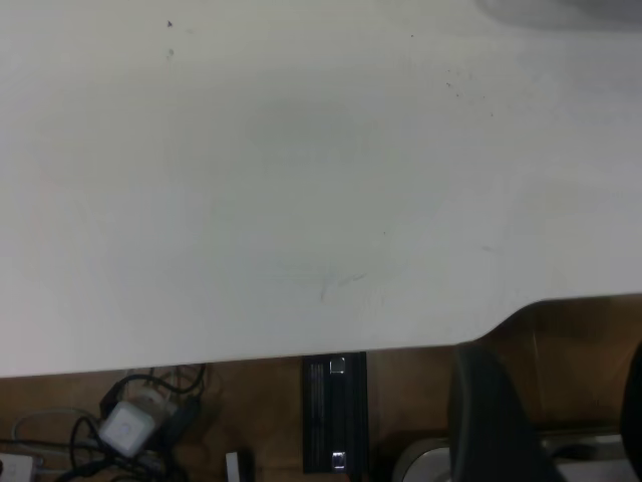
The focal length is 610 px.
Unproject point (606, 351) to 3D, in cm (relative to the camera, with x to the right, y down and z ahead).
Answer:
(53.4, 19.9, 118.9)

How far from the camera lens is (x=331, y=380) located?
1.109 m

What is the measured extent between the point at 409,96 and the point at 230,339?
0.670ft

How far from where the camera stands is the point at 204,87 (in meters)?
0.421

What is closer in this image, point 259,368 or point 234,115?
point 234,115

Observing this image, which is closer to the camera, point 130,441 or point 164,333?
point 164,333

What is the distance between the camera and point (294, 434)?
3.690ft

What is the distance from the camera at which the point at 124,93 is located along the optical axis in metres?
0.419

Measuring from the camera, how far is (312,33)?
1.409 ft

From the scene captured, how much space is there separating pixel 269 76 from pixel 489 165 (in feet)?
0.531

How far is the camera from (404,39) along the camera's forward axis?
0.430m

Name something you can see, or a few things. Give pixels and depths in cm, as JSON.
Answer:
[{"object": "black strip", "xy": [336, 417], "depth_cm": 110.0}]

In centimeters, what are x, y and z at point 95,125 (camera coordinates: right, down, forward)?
(-15.5, -8.3, 41.5)

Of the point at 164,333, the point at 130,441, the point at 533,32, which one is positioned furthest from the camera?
the point at 130,441

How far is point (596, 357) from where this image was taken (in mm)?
1186

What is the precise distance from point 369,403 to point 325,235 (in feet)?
2.591

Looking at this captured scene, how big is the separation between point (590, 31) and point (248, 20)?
0.783 ft

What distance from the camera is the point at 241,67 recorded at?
424 millimetres
